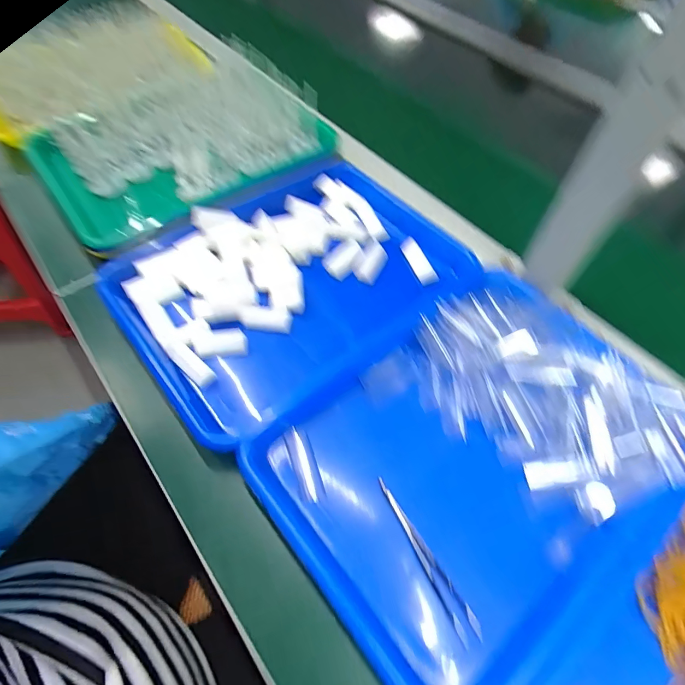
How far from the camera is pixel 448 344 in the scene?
1.251 feet

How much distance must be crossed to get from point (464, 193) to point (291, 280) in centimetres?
158.9

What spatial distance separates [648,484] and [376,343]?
241 millimetres

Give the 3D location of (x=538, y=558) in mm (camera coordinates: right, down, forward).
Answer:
(146, 160, 309)

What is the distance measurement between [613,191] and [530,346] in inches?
6.01

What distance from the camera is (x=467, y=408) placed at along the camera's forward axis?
1.210ft

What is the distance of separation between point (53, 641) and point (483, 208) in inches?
74.86

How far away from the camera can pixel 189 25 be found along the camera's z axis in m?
0.774

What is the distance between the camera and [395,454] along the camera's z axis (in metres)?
0.368

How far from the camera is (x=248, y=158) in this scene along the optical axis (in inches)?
20.73

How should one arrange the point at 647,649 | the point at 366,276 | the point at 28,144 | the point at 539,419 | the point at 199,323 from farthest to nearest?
the point at 28,144 → the point at 366,276 → the point at 199,323 → the point at 539,419 → the point at 647,649

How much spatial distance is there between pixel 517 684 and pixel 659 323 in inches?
38.44

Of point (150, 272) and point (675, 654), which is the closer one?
point (675, 654)

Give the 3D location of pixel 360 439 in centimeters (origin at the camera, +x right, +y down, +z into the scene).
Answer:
(1.6, 8.6, 37.1)

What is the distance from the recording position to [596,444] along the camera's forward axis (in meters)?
0.338

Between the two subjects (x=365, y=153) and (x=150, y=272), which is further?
(x=365, y=153)

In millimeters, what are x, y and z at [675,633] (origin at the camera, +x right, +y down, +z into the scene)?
(225, 197, 281)

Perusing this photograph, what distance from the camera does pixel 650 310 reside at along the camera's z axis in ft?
3.158

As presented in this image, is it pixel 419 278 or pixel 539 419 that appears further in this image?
pixel 419 278

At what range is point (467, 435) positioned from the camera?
0.363 metres

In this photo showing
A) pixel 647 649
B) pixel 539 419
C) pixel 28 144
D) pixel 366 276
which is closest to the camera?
pixel 647 649

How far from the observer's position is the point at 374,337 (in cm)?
39.4

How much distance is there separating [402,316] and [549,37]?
5.086ft
